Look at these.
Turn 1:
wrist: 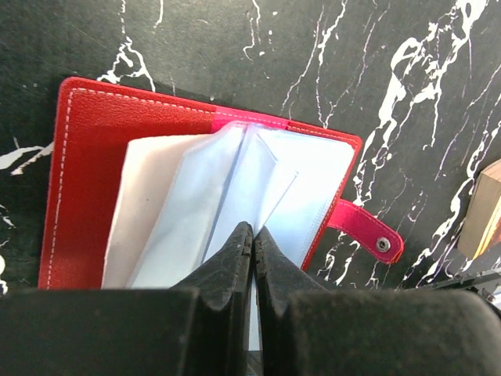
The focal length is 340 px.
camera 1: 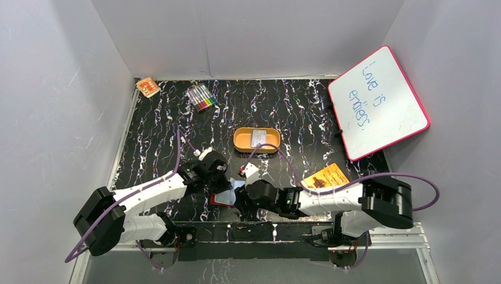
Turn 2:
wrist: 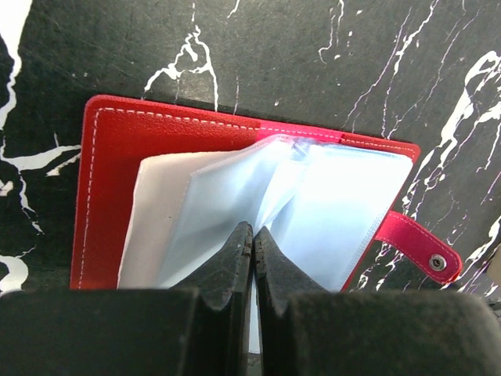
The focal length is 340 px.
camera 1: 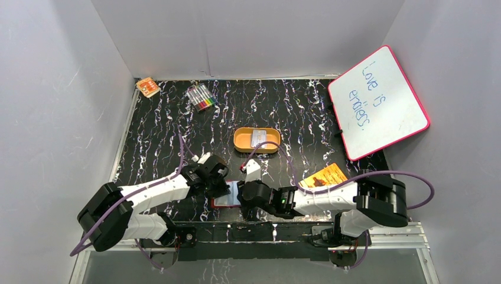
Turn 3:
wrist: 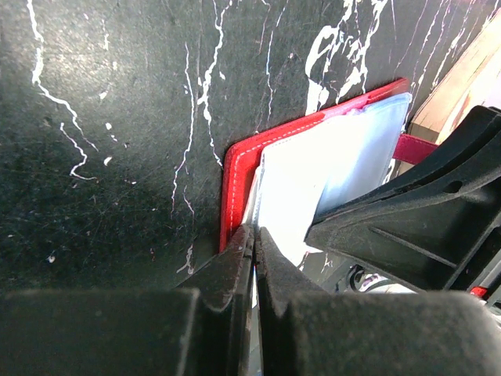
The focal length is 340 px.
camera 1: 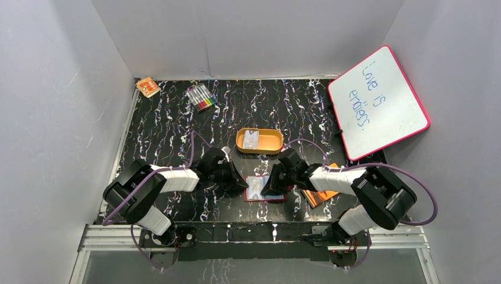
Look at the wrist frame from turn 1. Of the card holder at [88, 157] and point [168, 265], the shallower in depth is the card holder at [88, 157].
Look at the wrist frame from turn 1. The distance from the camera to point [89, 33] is 0.117 m.
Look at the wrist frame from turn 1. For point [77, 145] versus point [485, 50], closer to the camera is point [77, 145].
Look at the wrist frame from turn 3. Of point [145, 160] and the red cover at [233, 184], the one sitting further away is the red cover at [233, 184].
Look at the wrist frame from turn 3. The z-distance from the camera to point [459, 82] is 0.283 m.
